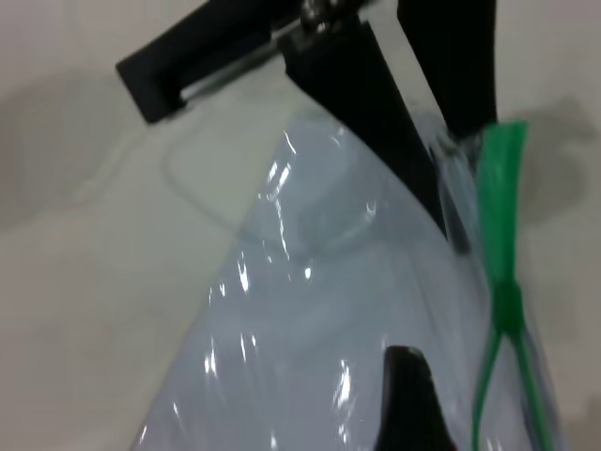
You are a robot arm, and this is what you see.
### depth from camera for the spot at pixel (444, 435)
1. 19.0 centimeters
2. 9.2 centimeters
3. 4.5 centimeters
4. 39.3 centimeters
2.

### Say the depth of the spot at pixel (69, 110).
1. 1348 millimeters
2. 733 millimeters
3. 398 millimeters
3.

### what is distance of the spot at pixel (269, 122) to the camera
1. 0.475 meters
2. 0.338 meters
2.

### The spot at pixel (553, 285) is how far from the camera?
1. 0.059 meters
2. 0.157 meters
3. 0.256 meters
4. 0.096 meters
3.

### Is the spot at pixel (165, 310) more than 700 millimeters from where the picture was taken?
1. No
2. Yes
1.

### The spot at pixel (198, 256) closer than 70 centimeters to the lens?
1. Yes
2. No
1.

